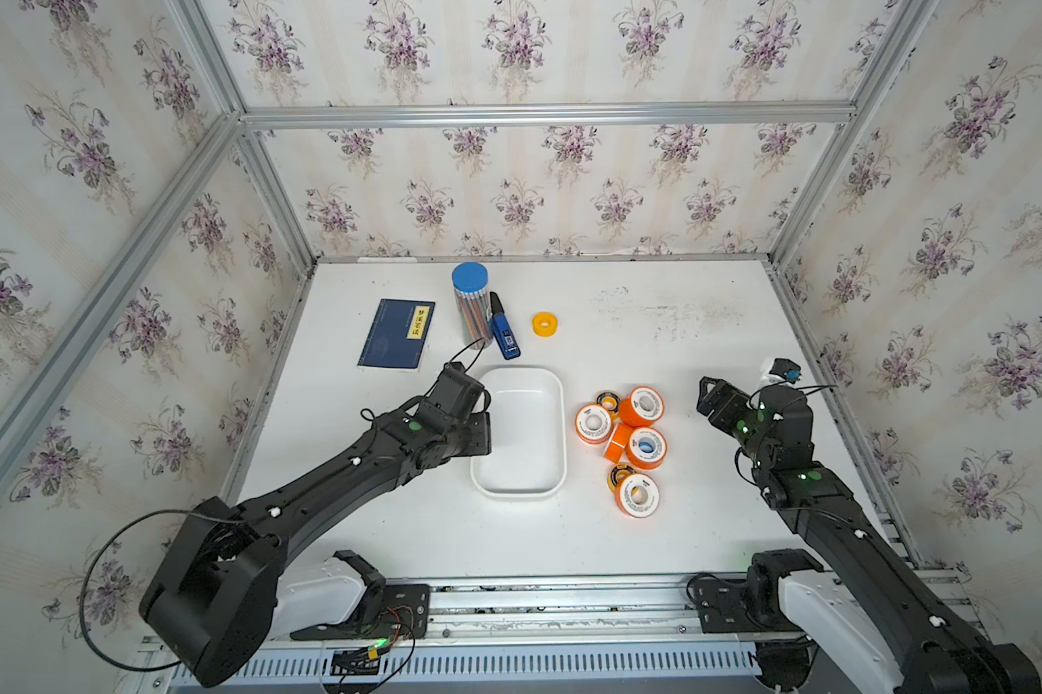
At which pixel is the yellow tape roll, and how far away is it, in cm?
(544, 325), 110.0 cm
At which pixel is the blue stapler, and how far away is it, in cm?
(506, 341), 103.0 cm
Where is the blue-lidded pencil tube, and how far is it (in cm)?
(471, 279), 93.6 cm
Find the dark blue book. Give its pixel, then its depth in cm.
(400, 328), 108.7 cm
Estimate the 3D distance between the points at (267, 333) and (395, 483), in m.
0.689
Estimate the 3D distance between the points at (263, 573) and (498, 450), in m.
0.543
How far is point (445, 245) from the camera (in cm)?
124.1
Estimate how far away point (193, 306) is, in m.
0.865
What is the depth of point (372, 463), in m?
0.542
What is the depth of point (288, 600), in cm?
49.7
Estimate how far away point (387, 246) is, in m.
1.244
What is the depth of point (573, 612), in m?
0.761
